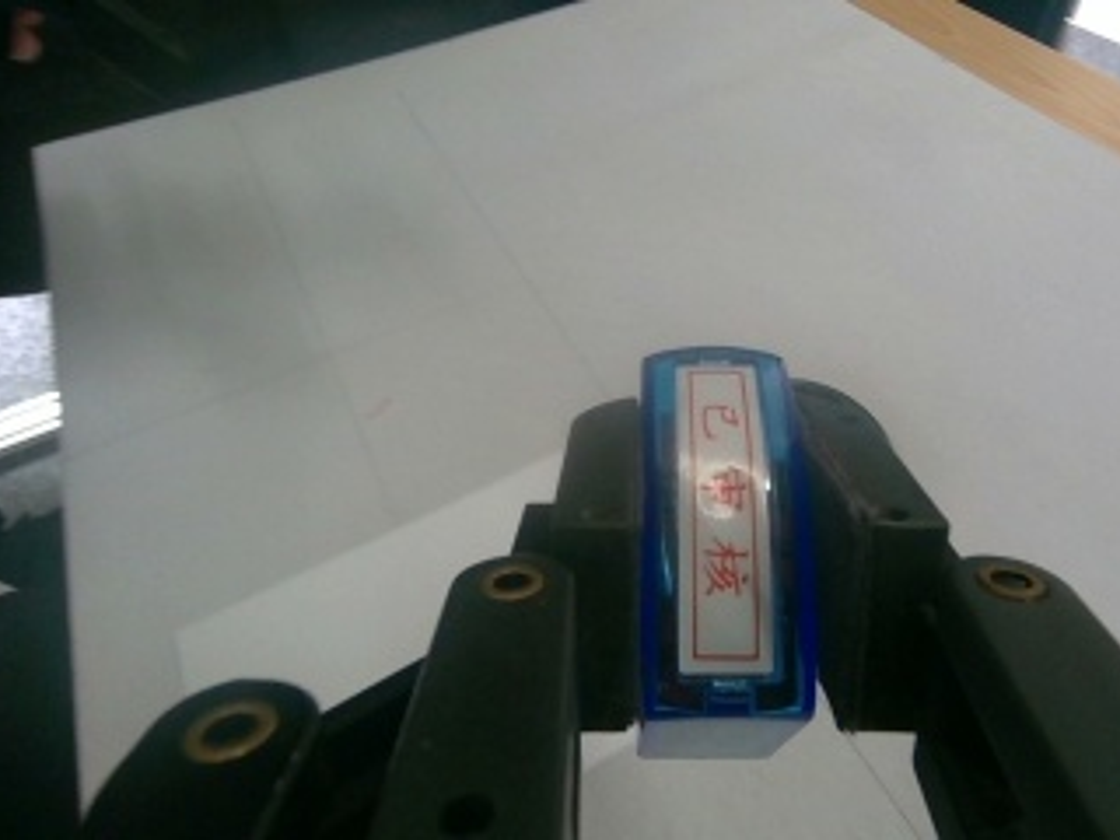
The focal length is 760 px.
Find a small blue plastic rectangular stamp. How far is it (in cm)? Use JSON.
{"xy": [726, 519], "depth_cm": 8.8}
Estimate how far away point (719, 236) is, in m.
0.363
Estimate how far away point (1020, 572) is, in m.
0.072
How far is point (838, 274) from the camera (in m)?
0.343
